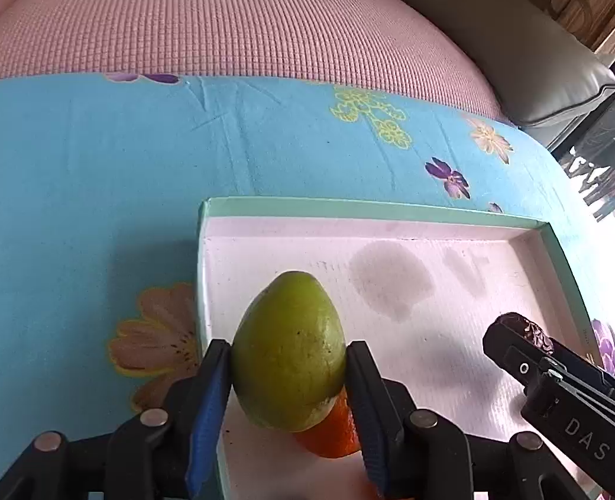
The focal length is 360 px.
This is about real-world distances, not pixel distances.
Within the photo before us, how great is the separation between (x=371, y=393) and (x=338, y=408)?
0.154 ft

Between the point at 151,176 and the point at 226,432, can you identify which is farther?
the point at 151,176

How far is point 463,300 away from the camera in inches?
8.97

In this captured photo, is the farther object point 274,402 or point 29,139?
point 29,139

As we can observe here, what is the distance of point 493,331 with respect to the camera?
0.579 ft

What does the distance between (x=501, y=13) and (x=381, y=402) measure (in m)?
0.718

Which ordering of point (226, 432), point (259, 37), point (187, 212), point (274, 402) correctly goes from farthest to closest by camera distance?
1. point (259, 37)
2. point (187, 212)
3. point (226, 432)
4. point (274, 402)

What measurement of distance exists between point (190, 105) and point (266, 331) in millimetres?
192

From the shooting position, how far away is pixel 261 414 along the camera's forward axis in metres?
0.106

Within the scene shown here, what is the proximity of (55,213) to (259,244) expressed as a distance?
11.4 cm

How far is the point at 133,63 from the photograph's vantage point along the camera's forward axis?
0.846ft

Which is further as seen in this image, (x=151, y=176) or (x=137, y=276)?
(x=151, y=176)

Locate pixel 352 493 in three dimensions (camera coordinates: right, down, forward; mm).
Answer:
(23, 113, 141)

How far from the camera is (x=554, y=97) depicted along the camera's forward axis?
462 mm

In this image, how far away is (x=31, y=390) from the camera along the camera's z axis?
0.115 metres

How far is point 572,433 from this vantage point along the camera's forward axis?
0.308 feet

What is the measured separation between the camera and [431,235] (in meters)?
0.241

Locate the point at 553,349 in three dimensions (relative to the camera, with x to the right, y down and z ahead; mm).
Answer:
(157, 62, 186)

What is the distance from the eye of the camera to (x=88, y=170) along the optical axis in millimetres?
179

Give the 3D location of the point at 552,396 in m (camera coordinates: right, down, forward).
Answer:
(0.093, 0.054, 0.106)

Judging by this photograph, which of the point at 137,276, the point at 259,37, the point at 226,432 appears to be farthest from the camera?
the point at 259,37

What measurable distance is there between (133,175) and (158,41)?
174mm

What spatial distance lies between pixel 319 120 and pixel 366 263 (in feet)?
0.421
